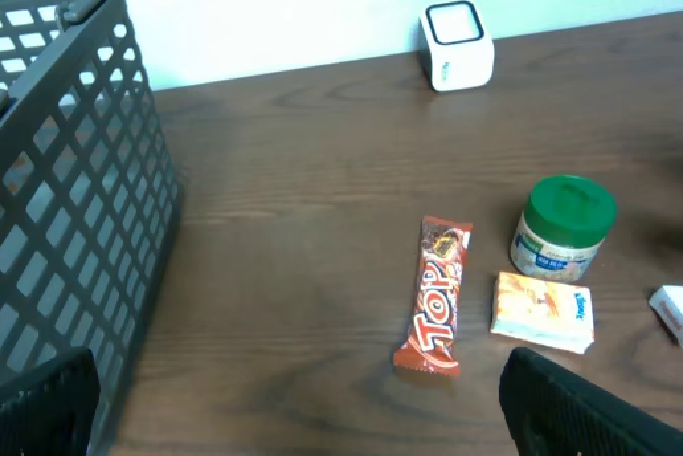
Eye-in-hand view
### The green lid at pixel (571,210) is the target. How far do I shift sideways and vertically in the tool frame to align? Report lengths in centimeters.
To line the gripper up with the green lid at pixel (571,210) in its own frame, it should move 23 centimeters to the right and 8 centimeters down.

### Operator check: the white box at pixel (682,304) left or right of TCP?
From the hand's current position, the white box at pixel (682,304) is to the right.

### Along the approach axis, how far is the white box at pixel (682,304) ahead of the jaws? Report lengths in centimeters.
Only counting the approach direction, the white box at pixel (682,304) is forward of the fingertip plane by 22 centimeters.

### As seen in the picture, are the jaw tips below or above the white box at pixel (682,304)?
In the picture, the jaw tips are below the white box at pixel (682,304).

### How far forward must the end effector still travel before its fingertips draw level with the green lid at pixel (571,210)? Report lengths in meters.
The gripper's remaining advance to be level with the green lid at pixel (571,210) is 0.26 meters.

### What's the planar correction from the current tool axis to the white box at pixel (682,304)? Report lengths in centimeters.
The sideways and vertical offset from the gripper's axis to the white box at pixel (682,304) is 33 centimeters to the right and 15 centimeters down.

